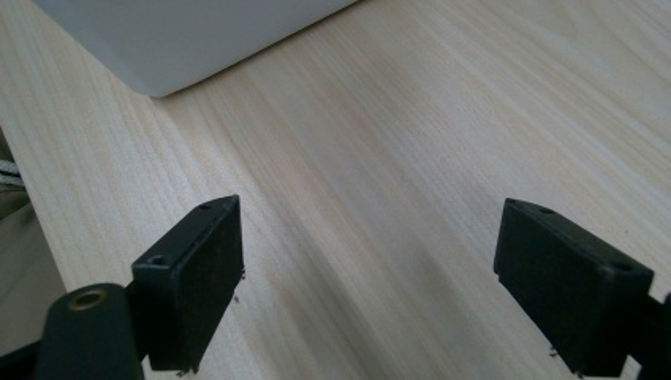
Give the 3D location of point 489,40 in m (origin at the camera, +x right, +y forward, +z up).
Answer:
(0.072, 0.160, 0.070)

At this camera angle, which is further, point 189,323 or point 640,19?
point 640,19

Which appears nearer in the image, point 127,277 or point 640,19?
point 127,277

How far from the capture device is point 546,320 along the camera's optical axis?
0.079m

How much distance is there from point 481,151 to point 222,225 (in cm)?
11.0

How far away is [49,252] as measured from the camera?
15.4 cm

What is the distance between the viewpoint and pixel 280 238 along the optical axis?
0.447 ft

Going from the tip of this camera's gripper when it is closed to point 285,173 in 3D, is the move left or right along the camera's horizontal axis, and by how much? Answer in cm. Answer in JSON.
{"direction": "left", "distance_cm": 3.0}

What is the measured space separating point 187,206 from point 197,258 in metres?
0.082

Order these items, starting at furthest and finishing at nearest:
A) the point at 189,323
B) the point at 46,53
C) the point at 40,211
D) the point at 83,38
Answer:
the point at 46,53
the point at 40,211
the point at 83,38
the point at 189,323

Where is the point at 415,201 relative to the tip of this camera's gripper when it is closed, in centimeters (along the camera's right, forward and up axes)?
(2.3, 2.5, 0.2)

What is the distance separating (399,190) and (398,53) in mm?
68

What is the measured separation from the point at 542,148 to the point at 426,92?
0.174 feet

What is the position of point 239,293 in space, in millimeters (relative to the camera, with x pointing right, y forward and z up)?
(-36, 130, -39)

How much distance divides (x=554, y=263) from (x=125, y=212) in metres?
0.153

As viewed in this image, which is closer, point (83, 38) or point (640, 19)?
point (83, 38)

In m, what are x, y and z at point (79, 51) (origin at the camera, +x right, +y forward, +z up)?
(-0.130, 0.174, 0.070)

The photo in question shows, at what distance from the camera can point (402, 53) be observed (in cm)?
16.0

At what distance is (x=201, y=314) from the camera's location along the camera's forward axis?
7.1cm

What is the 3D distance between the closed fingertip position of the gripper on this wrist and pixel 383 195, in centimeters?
2.9

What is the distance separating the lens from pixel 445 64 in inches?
6.18

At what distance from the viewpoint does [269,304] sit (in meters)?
0.128

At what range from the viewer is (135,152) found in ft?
0.501

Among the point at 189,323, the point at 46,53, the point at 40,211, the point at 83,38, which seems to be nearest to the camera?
the point at 189,323

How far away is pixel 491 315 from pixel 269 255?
8.4 centimetres

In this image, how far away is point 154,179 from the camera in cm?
14.8

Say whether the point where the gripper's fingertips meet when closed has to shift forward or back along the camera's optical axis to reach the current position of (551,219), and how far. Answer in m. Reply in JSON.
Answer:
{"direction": "back", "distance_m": 0.030}
